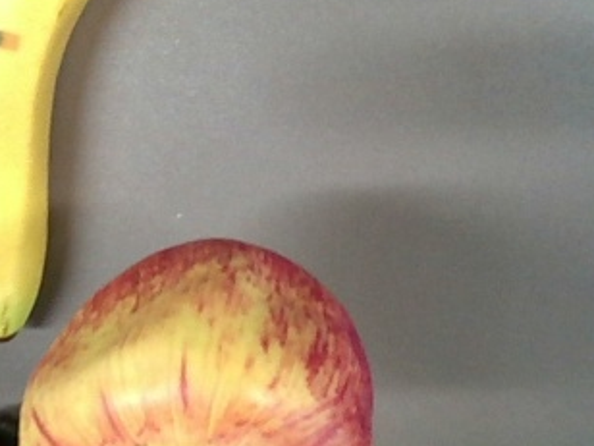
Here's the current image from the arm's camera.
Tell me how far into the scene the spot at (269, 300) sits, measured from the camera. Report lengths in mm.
136 mm, roughly.
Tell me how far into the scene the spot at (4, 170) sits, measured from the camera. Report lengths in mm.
236 mm, roughly.
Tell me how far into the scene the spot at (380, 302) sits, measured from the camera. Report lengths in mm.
274 mm, roughly.
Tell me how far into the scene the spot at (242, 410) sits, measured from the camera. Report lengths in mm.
121 mm, roughly.
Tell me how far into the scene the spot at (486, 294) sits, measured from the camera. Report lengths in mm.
272 mm, roughly.
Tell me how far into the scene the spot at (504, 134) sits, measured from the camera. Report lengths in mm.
261 mm, roughly.
